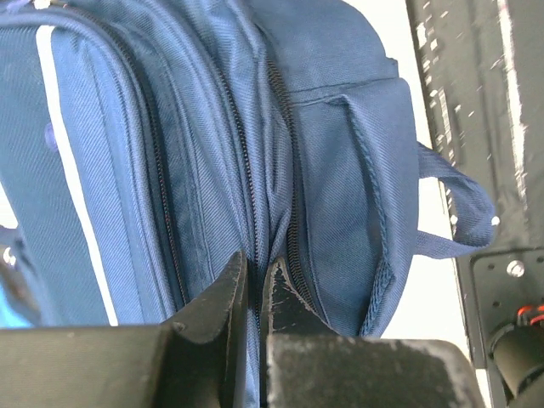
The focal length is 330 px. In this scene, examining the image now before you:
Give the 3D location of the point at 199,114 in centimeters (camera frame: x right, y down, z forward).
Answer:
(-3.1, -3.7, 13.2)

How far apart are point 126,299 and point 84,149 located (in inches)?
2.77

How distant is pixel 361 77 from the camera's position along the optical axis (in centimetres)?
16.0

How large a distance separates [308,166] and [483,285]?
0.885 ft

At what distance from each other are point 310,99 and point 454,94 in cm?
19.9

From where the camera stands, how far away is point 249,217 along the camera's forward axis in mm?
132

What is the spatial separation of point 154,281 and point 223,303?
0.214ft

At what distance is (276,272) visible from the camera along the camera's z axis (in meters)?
0.117

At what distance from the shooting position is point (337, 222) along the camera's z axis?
0.162 metres

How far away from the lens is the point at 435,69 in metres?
0.283

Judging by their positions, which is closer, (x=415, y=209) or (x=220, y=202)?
(x=220, y=202)

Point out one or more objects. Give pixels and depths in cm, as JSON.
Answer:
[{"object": "zipper", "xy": [255, 263], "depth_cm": 12.9}]

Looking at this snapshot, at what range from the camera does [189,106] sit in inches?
5.27

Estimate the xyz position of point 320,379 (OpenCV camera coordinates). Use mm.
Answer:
(4, 17, 32)

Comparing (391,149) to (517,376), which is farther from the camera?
(517,376)

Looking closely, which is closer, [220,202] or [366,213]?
[220,202]

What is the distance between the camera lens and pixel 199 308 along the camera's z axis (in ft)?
0.280

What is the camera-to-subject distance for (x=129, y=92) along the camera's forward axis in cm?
12.8
